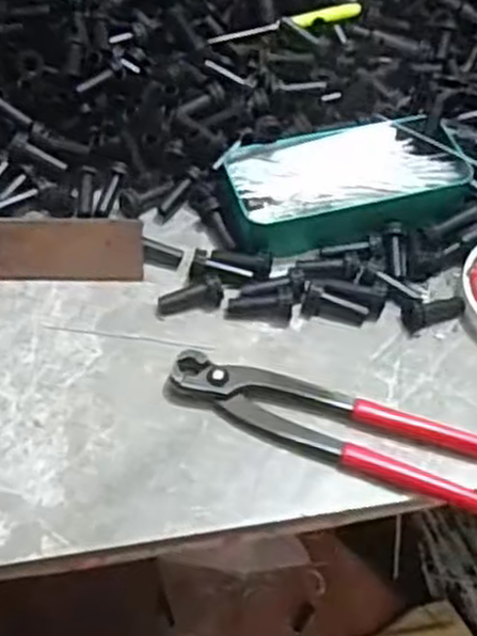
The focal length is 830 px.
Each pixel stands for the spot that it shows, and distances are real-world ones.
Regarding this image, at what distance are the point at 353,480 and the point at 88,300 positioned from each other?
0.614ft

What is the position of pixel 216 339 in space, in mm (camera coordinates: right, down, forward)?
(-13, 13, 480)

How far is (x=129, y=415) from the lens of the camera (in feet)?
1.473

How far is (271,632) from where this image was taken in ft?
3.894

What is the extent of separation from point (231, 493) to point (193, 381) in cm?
6.5

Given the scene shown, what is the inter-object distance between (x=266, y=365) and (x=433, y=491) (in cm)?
11.2

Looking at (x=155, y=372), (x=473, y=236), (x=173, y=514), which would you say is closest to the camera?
(x=173, y=514)

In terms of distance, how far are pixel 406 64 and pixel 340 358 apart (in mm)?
257

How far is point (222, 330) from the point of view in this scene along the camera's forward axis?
486 mm

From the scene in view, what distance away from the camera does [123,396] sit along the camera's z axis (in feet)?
1.497

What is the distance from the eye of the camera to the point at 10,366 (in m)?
0.465

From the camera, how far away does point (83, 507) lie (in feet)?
1.370

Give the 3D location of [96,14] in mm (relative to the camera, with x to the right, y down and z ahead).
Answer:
(-98, -210, 575)

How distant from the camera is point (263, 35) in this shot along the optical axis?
0.611m

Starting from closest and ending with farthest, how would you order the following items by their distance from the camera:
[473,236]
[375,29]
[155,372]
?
[155,372] < [473,236] < [375,29]

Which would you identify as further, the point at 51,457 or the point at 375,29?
the point at 375,29

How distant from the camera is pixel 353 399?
454 mm

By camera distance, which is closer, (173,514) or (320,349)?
(173,514)

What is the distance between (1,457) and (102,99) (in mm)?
250

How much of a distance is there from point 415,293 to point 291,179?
0.353 ft

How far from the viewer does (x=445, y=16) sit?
0.656 meters

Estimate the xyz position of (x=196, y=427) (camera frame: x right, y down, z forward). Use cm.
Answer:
(-2.3, 5.9, 44.8)

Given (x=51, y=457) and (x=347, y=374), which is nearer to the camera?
(x=51, y=457)
